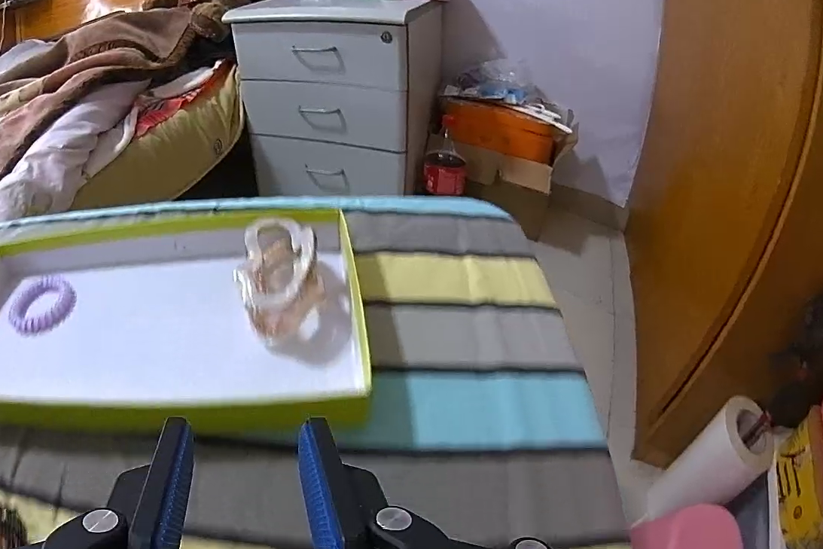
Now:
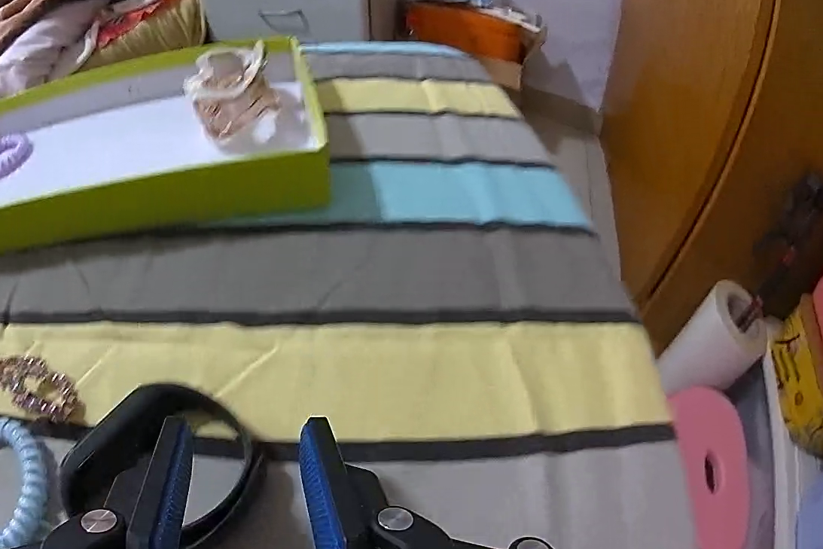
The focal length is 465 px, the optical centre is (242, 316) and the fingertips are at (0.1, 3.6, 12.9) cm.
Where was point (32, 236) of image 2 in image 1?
[81, 425]
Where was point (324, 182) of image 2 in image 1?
[364, 405]
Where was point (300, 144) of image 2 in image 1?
[346, 370]
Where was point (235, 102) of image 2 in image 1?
[284, 308]
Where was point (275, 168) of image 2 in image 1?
[321, 406]
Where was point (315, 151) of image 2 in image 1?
[360, 394]
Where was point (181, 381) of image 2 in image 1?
out of view
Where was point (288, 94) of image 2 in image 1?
[332, 272]
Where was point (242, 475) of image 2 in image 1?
out of view
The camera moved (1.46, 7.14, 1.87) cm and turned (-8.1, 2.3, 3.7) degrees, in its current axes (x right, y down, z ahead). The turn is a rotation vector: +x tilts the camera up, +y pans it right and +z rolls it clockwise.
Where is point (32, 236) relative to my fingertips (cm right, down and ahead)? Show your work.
In image 1: (81, 425)
Lens distortion: too large to triangulate
Estimated depth ≈ 21.8 cm
Right of the camera ≈ -10.8 cm
Down from the camera ≈ -4.1 cm
Offset = (right, down, depth) − fingertips = (-10.8, -4.1, 21.8) − (0.1, 3.6, 12.9) = (-10.9, -7.7, 8.9) cm
Between the fingers? no
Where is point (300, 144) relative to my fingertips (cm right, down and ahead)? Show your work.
In image 1: (346, 370)
Lens distortion: too large to triangulate
Estimated depth ≈ 24.1 cm
Right of the camera ≈ 3.2 cm
Down from the camera ≈ -9.4 cm
Offset = (right, down, depth) − fingertips = (3.2, -9.4, 24.1) − (0.1, 3.6, 12.9) = (3.1, -13.0, 11.2) cm
Between the fingers? no
